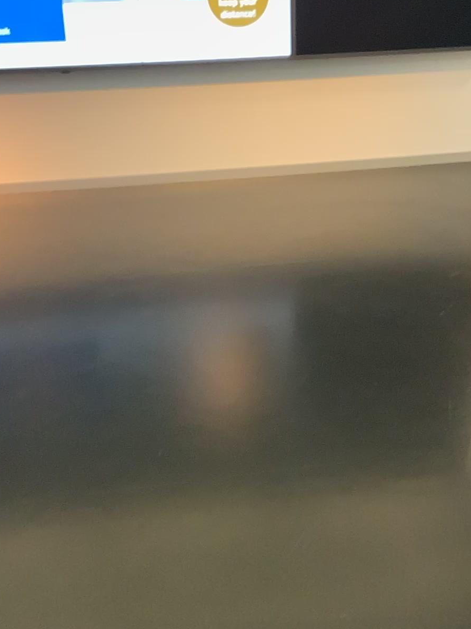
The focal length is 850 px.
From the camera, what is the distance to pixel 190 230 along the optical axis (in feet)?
16.2

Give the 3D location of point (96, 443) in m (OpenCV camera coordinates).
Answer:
(-0.46, 0.43, 2.88)

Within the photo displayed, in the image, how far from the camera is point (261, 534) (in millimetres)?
2414

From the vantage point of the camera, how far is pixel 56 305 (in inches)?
158

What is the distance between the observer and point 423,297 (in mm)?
3964

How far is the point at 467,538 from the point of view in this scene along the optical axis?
7.77 ft

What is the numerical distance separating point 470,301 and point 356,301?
527 mm

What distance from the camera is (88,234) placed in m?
4.97

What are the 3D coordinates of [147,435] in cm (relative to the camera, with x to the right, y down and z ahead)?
(-30, 41, 291)

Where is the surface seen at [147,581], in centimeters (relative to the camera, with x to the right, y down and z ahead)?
(-23, 69, 226)

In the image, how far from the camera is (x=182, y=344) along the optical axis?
11.7ft

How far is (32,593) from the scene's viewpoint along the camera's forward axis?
224 centimetres

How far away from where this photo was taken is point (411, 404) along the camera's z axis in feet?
10.0
